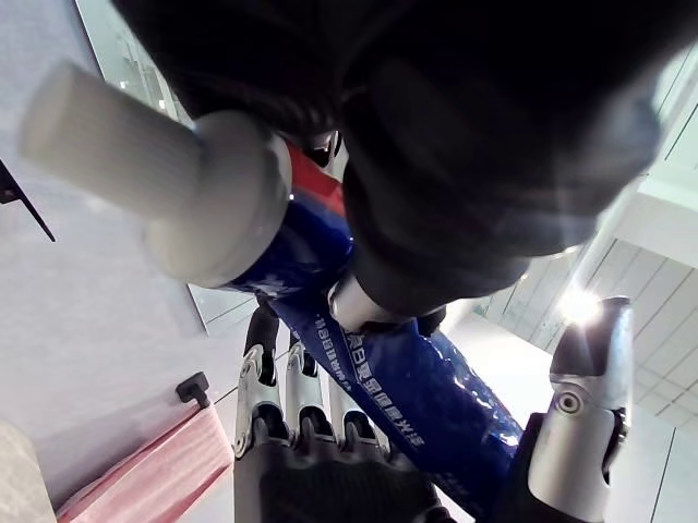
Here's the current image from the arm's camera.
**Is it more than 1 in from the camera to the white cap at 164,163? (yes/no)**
Yes.

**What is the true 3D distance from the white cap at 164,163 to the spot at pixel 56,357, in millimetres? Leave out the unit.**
556

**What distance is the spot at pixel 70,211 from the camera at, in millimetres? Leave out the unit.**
383

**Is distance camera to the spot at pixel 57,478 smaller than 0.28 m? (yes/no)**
No.

